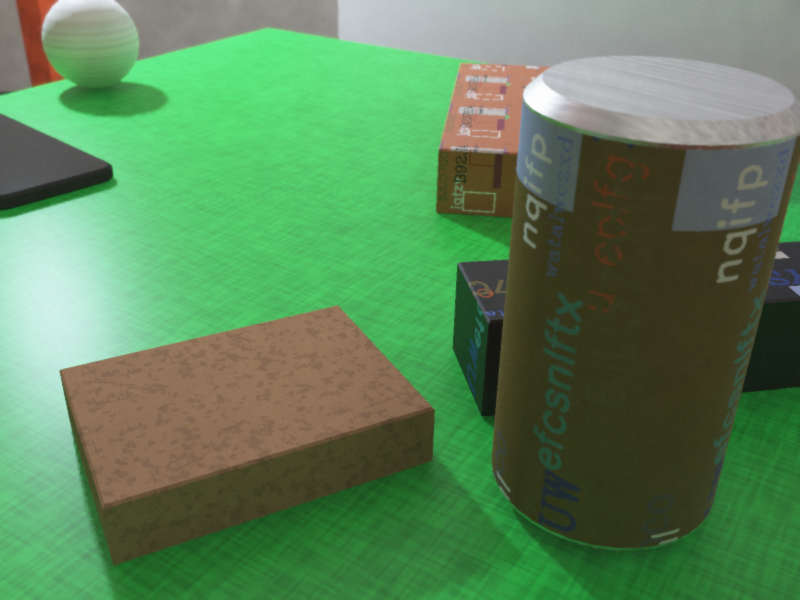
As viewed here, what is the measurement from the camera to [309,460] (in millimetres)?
246

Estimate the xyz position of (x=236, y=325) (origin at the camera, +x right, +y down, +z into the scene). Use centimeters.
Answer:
(-6.5, 1.0, 34.2)

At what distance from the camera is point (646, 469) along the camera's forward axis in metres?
0.22

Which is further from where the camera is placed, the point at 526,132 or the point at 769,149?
the point at 526,132

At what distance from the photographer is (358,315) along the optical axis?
35.1 centimetres

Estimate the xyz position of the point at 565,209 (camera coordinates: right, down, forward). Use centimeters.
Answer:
(3.8, -2.1, 19.7)

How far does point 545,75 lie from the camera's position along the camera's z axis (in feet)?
0.69

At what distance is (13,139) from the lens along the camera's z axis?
1.676 ft

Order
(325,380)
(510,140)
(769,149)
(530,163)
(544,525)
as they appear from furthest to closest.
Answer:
(510,140) > (325,380) > (544,525) > (530,163) > (769,149)

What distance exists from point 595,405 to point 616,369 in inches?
0.48

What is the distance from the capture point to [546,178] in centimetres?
20.0

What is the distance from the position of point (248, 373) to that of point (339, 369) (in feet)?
0.10

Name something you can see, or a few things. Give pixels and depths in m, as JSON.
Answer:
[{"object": "can", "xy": [635, 290], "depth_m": 0.196}]

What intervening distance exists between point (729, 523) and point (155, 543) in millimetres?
162

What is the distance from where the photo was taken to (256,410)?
0.26m

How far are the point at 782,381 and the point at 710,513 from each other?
7.8cm

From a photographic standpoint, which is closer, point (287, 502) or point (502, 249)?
point (287, 502)

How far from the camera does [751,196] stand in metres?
0.19
